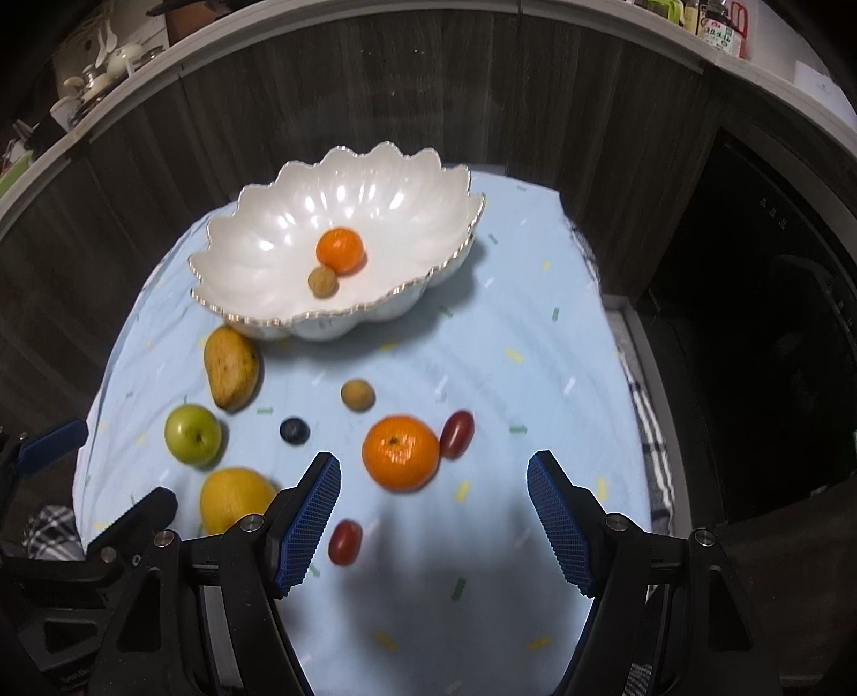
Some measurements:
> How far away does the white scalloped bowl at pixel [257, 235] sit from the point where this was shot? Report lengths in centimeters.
~31.3 cm.
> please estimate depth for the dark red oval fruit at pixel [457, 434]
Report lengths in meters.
~0.204 m.
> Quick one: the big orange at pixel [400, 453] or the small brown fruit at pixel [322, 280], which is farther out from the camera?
The small brown fruit.
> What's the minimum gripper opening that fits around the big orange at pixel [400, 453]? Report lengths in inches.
~1.8 in.
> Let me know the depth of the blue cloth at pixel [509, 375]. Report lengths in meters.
~0.237 m.
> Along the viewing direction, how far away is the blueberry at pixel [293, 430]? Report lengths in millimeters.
~214 mm.
